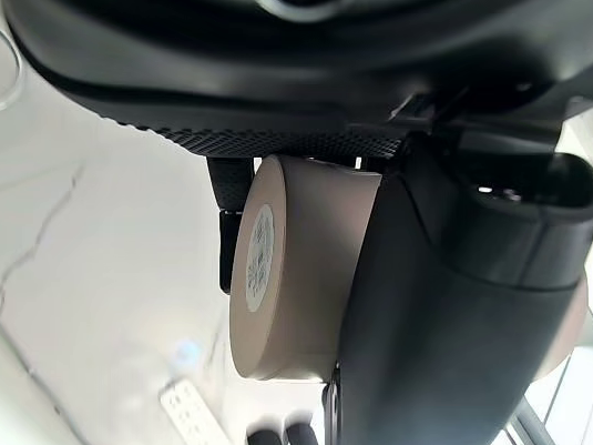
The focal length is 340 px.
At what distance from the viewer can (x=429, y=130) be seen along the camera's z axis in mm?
61

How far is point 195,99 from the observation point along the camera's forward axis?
0.199 feet

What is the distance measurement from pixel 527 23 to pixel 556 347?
7.0 cm

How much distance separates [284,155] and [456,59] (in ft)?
0.19

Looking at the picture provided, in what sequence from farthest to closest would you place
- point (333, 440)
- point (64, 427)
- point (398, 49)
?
point (64, 427)
point (333, 440)
point (398, 49)

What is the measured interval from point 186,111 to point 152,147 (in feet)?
2.64

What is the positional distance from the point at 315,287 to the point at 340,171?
0.04 m

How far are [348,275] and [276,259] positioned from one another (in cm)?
1.9

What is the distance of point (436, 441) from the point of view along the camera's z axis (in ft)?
0.21

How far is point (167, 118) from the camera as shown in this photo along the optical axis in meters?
0.07

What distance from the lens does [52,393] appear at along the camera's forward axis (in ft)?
1.77

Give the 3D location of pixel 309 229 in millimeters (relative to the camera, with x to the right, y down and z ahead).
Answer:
(3, 2, 84)

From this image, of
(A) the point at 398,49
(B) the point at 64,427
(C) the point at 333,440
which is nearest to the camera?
(A) the point at 398,49

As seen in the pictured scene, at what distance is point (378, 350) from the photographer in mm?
66

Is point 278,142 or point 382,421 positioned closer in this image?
point 382,421

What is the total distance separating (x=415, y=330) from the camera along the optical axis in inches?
2.33

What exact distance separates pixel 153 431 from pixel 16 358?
264mm

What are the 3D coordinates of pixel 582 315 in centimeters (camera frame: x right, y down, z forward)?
(8.5, 2.8, 9.5)

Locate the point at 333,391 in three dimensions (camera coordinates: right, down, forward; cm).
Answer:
(0.9, 4.3, 8.5)

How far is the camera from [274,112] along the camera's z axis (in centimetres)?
6.1

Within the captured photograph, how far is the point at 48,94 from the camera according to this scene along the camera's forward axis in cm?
71.4

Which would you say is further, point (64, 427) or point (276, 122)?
point (64, 427)

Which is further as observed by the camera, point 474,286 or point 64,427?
point 64,427
